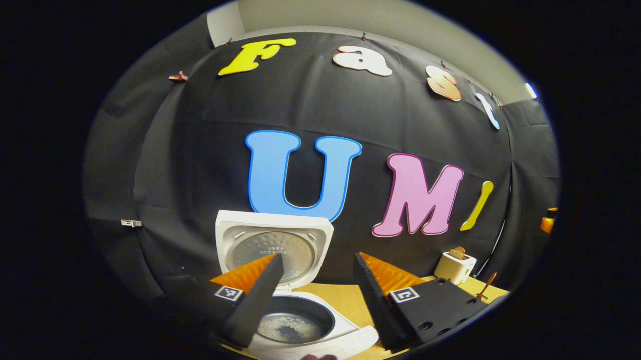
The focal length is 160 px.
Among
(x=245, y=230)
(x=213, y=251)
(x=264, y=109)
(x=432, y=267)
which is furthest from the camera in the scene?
(x=432, y=267)

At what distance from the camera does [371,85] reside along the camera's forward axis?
0.434m

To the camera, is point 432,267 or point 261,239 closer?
point 261,239

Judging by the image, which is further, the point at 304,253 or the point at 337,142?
the point at 337,142

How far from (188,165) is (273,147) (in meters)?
0.333

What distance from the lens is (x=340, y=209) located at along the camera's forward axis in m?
0.461

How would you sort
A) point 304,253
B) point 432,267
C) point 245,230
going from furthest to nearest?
point 432,267, point 304,253, point 245,230

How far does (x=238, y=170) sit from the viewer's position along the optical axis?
1.425 feet

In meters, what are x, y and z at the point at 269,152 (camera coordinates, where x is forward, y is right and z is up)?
(0.432, -0.147, 0.099)

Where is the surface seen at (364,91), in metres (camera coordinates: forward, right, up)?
(0.434, 0.143, 0.347)

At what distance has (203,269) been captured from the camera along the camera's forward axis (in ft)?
1.497

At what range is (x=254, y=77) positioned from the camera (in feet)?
1.350

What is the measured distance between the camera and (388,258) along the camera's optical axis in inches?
19.50

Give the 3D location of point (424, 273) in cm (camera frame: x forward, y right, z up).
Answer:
(53.8, 50.4, -50.1)

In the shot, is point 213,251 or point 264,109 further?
point 213,251

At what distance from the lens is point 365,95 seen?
17.13 inches

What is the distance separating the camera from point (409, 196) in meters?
0.456

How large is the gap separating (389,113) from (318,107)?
22.9cm

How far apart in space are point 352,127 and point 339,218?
310 millimetres

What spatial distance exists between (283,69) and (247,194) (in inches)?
19.93

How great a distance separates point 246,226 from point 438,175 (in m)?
0.591

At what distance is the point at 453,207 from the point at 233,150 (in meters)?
0.814

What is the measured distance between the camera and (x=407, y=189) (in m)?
0.453
